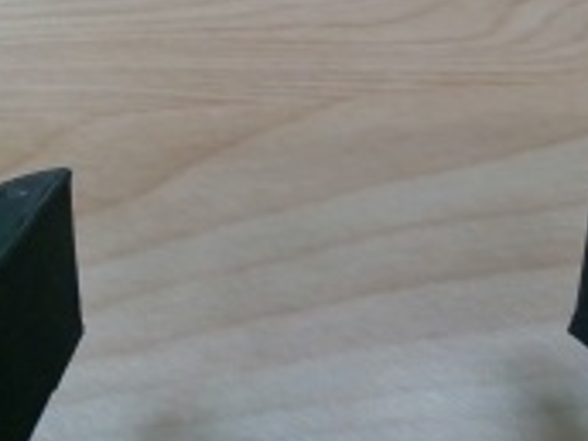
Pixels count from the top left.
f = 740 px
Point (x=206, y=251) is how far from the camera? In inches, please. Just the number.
5.4
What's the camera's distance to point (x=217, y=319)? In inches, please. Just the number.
5.1
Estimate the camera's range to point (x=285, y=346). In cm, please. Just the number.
12.7
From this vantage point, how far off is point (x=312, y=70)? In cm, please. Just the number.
16.0
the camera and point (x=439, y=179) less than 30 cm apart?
Yes
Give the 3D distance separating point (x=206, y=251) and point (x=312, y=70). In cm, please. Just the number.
4.9
